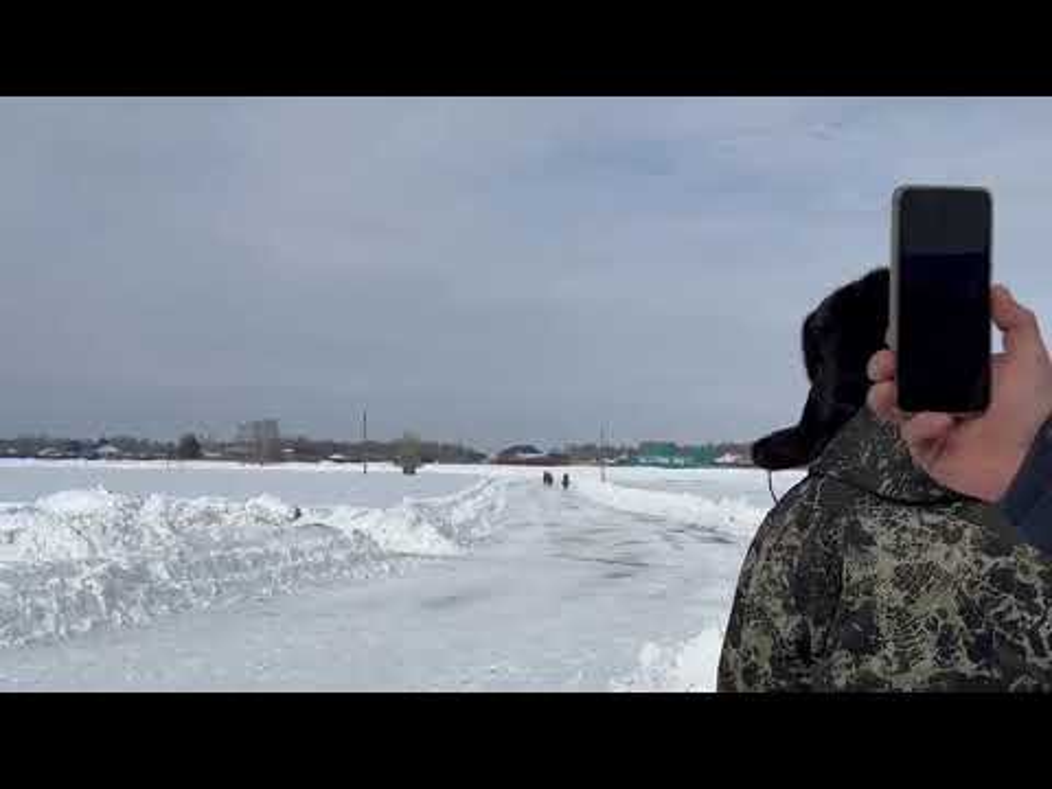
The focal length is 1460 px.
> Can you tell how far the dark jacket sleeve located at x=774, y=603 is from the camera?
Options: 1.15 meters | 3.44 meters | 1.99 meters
1.99 meters
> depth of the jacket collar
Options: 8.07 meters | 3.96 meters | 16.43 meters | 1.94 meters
1.94 meters
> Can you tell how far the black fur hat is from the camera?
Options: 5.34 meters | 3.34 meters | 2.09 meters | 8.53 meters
2.09 meters
